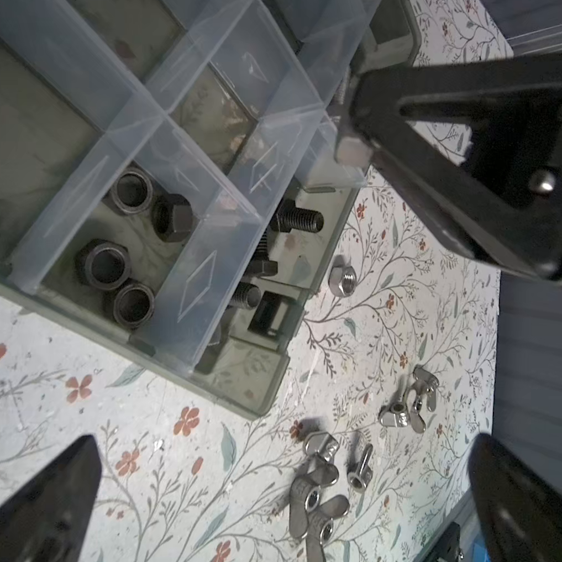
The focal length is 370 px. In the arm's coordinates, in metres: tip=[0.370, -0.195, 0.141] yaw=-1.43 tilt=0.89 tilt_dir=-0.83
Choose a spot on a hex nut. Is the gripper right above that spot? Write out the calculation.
Hex nut: at (174, 221)
Spot straight below the gripper: (95, 354)
Gap right in the picture ≈ 0.028 m
Gap up in the picture ≈ 0.061 m
Picture right, in the arm's axes = (cos(yaw), sin(yaw)) = (cos(-1.43), sin(-1.43)) = (0.140, -0.990)
Picture up, in the arm's axes = (-sin(yaw), cos(yaw)) = (0.990, 0.140)
Move = gap right × picture right + gap up × picture up = 0.028 × (0.140, -0.990) + 0.061 × (0.990, 0.140) = (0.064, -0.019) m
Target = tip + move = (0.370, -0.195) + (0.064, -0.019) = (0.434, -0.214) m
Distance to move = √(0.064² + (-0.019)²) = 0.067 m
Lined up (within 0.02 m)? 0.067 ≥ 0.02, so no
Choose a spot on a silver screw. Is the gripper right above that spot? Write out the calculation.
Silver screw: at (543, 179)
Spot straight below the gripper: (95, 354)
Gap right in the picture ≈ 0.072 m
Gap up in the picture ≈ 0.069 m
Picture right, in the arm's axes = (cos(yaw), sin(yaw)) = (cos(-1.43), sin(-1.43)) = (0.140, -0.990)
Picture up, in the arm's axes = (-sin(yaw), cos(yaw)) = (0.990, 0.140)
Move = gap right × picture right + gap up × picture up = 0.072 × (0.140, -0.990) + 0.069 × (0.990, 0.140) = (0.078, -0.062) m
Target = tip + move = (0.370, -0.195) + (0.078, -0.062) = (0.448, -0.257) m
Distance to move = √(0.078² + (-0.062)²) = 0.100 m
Lined up (within 0.02 m)? 0.100 ≥ 0.02, so no
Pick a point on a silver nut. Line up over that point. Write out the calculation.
Silver nut: at (344, 276)
Spot straight below the gripper: (95, 354)
Gap right in the picture ≈ 0.196 m
Gap up in the picture ≈ 0.023 m
Picture right, in the arm's axes = (cos(yaw), sin(yaw)) = (cos(-1.43), sin(-1.43)) = (0.140, -0.990)
Picture up, in the arm's axes = (-sin(yaw), cos(yaw)) = (0.990, 0.140)
Move = gap right × picture right + gap up × picture up = 0.196 × (0.140, -0.990) + 0.023 × (0.990, 0.140) = (0.050, -0.191) m
Target = tip + move = (0.370, -0.195) + (0.050, -0.191) = (0.420, -0.386) m
Distance to move = √(0.050² + (-0.191)²) = 0.197 m
Lined up before the move (within 0.02 m)? 0.197 ≥ 0.02, so no
